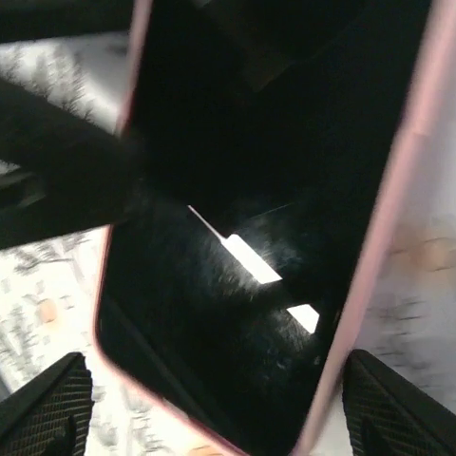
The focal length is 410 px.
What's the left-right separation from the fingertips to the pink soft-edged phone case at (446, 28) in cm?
right 4 cm
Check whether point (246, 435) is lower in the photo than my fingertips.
yes
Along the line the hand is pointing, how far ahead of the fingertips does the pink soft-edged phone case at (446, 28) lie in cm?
2 cm
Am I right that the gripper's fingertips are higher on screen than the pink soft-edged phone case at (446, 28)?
no
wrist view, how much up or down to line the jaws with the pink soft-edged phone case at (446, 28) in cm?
up 7 cm
